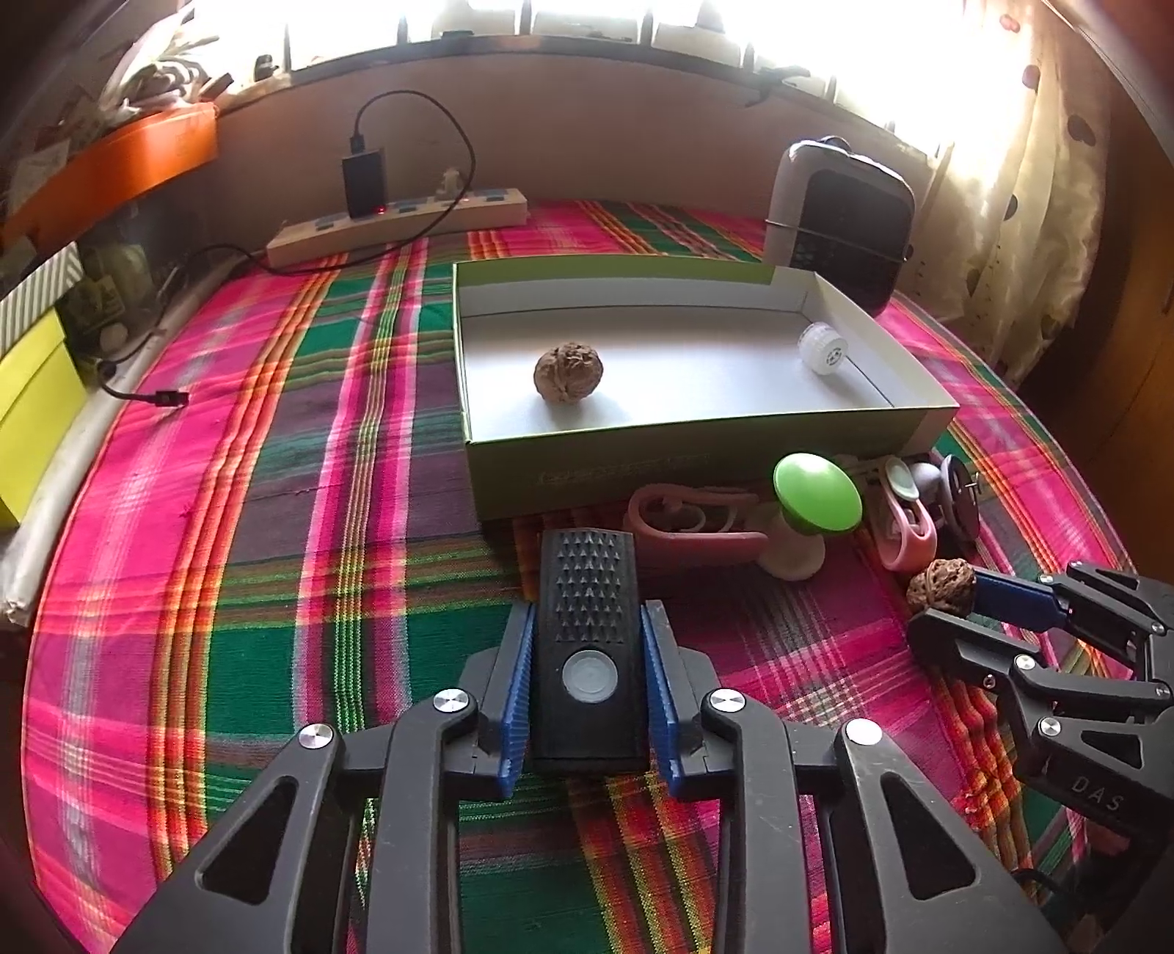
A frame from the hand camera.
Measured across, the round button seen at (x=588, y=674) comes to 1.3 cm.
